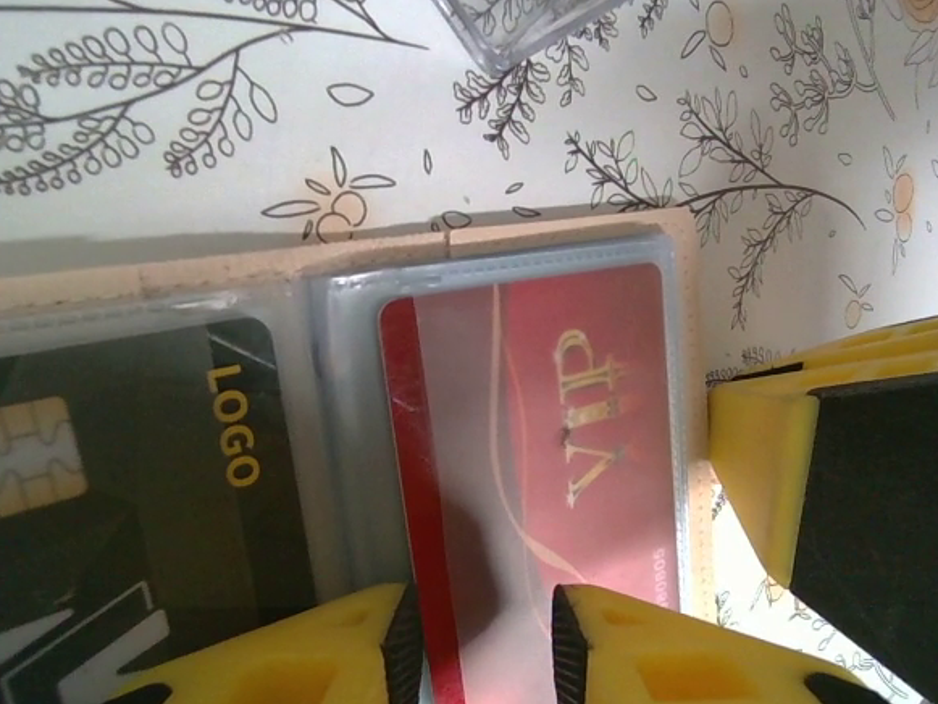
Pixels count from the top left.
Query: If both were the same real size, which would look bigger in the photo: the red card at pixel column 583, row 414 or the dark card at pixel column 117, row 480? Return JSON.
Result: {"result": "the dark card"}
Query: If the dark card at pixel column 117, row 480 and the red card at pixel column 583, row 414 were towed in a line straight toward the camera, would the red card at pixel column 583, row 414 be in front? Return JSON.
Result: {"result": "no"}
Query: If the wrist turned the camera away from the open card holder at pixel column 197, row 276, would it be turning right or left? Return JSON.
Result: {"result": "right"}
Query: To make the centring error on the dark card at pixel column 117, row 480 worse, should the camera be rotated right or left? Return JSON.
Result: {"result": "right"}
